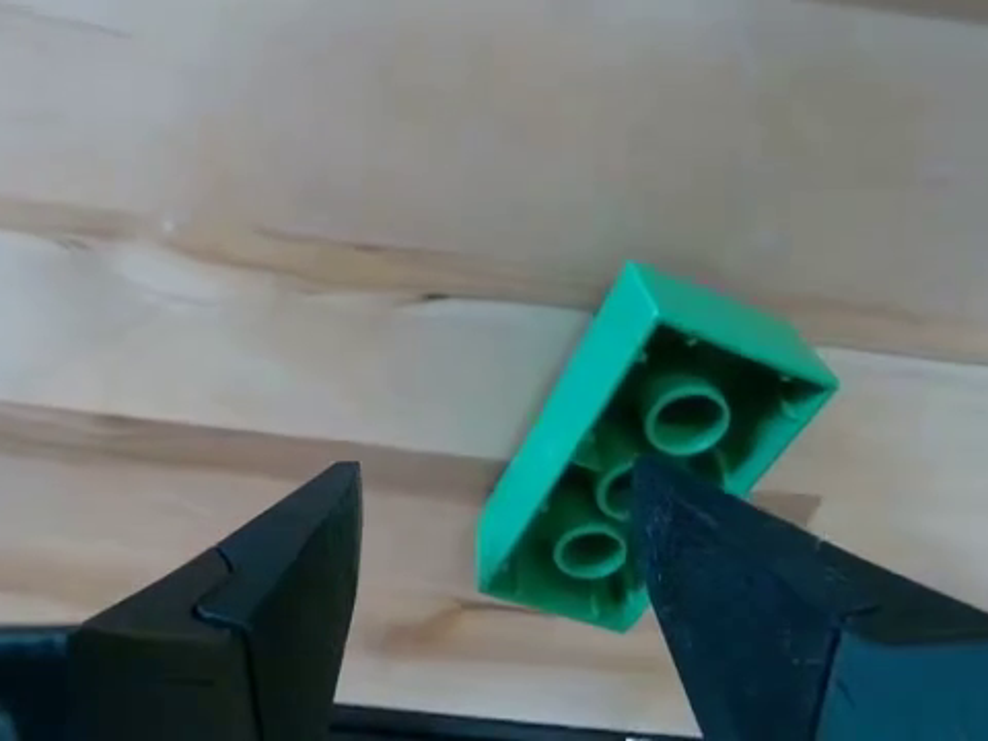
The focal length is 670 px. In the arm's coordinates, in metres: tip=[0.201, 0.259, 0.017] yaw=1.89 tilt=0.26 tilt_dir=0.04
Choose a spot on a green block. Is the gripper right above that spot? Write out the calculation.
Green block: at (696, 381)
Going straight down, the gripper lands at: (505, 398)
Gap right in the picture ~ 0.029 m
Gap up in the picture ~ 0.017 m
Picture right, in the arm's axes = (cos(yaw), sin(yaw)) = (cos(1.89), sin(1.89)) = (-0.314, 0.949)
Picture up, in the arm's axes = (-sin(yaw), cos(yaw)) = (-0.949, -0.314)
Move = gap right * picture right + gap up * picture up = 0.029 * (-0.314, 0.949) + 0.017 * (-0.949, -0.314) = (-0.025, 0.022) m
New position = tip + move = (0.201, 0.259) + (-0.025, 0.022) = (0.176, 0.281) m
Length of the move = sqrt((-0.025)**2 + 0.022**2) = 0.033 m
Lined up (within 0.02 m)? 0.033 >= 0.02, so no
